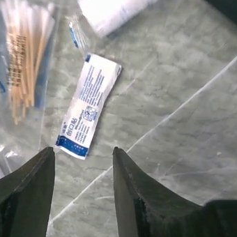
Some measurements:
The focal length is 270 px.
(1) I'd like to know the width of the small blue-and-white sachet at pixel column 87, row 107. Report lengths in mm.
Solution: I'd say 27 millimetres.
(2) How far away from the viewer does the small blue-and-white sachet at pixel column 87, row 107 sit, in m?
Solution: Close to 0.219 metres.
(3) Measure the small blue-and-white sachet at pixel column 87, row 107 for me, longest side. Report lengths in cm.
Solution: close to 8.3 centimetres
